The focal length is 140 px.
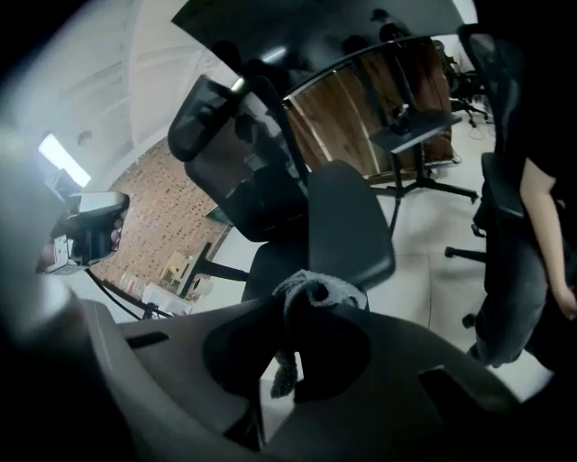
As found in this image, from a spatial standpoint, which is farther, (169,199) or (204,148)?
(169,199)

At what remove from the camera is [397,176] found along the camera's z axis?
751 millimetres

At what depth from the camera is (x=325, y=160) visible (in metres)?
1.15

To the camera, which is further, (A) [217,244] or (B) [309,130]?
(A) [217,244]

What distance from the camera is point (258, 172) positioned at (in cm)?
46.6

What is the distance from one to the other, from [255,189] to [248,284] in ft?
1.40

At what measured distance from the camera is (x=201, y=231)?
254.8 centimetres

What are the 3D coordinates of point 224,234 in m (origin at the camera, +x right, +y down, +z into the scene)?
(-1.451, 0.087, 2.890)

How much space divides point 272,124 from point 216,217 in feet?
9.09

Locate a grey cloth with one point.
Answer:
[320,291]

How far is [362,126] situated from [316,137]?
370 millimetres

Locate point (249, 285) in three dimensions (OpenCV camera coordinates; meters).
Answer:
(-0.188, 0.258, 0.596)

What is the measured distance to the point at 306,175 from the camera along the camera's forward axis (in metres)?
0.44

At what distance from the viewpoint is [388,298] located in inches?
25.07

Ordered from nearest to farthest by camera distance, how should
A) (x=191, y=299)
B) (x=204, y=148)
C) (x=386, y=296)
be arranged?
(x=204, y=148)
(x=386, y=296)
(x=191, y=299)

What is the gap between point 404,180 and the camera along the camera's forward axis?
973 millimetres

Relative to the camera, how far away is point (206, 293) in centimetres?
190.6

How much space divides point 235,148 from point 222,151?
2.29 inches
